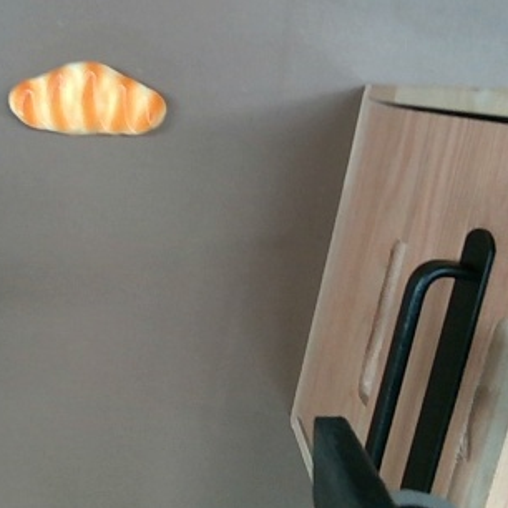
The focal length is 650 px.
- Which of the croissant toy or the slim black bar handle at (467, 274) could be slid left, as the camera sees it, without getting any closer to the other?
- The croissant toy.
- In image pixels, stepping by dx = x of the croissant toy minus x of the slim black bar handle moves you which way, left or right?
- Left.
